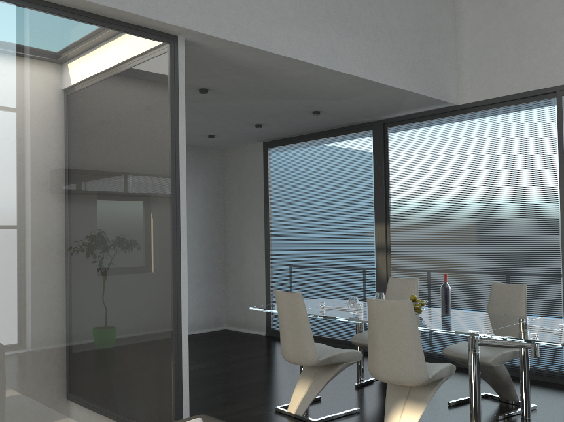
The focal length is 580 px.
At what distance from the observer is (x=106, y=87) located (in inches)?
135

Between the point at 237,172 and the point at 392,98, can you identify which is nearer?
the point at 392,98

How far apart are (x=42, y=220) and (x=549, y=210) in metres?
4.34

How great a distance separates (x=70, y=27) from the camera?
3299 millimetres

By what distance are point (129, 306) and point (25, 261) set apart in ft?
2.23

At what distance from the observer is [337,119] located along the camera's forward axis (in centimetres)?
663

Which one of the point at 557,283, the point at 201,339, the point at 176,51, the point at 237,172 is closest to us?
the point at 176,51

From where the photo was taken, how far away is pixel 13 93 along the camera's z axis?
10.0ft

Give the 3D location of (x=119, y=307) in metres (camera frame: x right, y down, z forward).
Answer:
(-0.96, 0.57, 3.43)

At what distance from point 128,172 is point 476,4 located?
4.16m

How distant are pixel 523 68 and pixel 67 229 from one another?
4417 mm

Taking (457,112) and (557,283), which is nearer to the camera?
(557,283)

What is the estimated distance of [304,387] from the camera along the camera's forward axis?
177 inches

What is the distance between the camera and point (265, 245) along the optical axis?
8.08 meters

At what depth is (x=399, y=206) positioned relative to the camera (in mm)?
6532

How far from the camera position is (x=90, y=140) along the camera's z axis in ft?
11.0

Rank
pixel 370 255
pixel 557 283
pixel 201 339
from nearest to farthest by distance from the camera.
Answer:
1. pixel 557 283
2. pixel 370 255
3. pixel 201 339

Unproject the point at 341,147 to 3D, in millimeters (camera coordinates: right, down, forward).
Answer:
(734, -774, 7136)

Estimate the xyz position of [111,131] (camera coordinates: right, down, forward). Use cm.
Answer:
(-101, -47, 345)

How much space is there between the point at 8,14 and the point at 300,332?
9.20 ft

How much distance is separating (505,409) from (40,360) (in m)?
3.41

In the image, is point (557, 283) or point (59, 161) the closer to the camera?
point (59, 161)

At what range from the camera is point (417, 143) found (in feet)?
20.8
